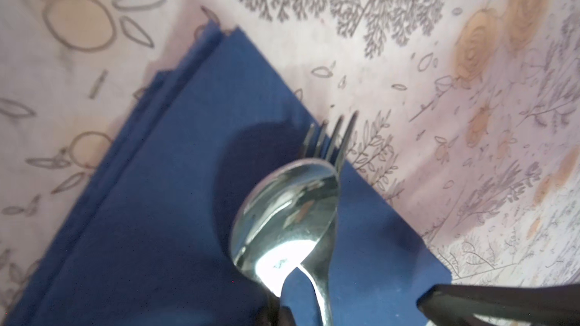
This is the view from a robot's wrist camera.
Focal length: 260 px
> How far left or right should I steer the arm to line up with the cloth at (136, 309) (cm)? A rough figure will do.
4 cm to the left.
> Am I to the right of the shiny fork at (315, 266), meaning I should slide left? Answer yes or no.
No.
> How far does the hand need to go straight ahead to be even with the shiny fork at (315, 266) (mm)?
10 mm.
